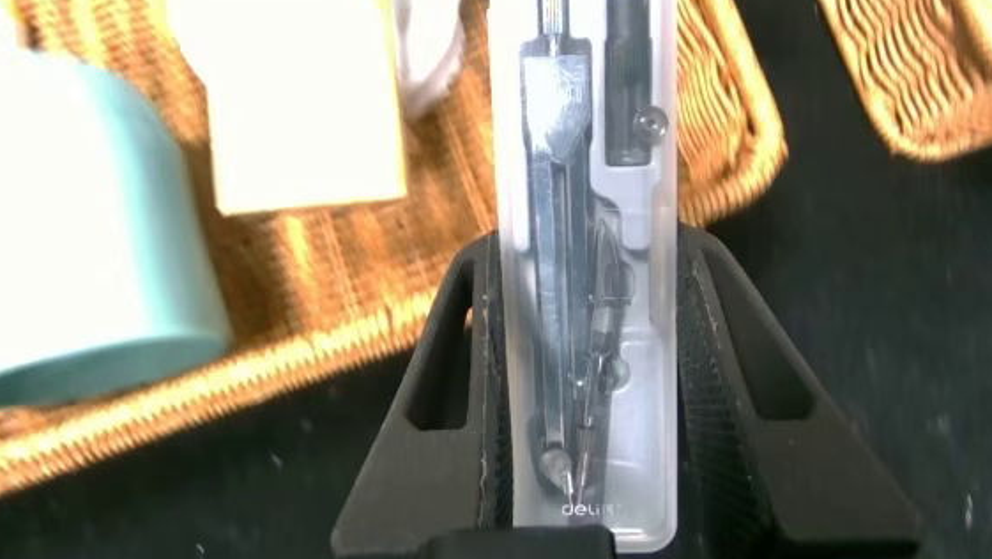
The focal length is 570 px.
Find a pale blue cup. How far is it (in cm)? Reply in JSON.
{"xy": [106, 321], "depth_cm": 15.5}
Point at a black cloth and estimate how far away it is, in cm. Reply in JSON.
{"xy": [930, 269], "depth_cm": 24.9}
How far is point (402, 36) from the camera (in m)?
0.206
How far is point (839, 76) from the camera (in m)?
0.262
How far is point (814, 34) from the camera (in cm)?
26.5
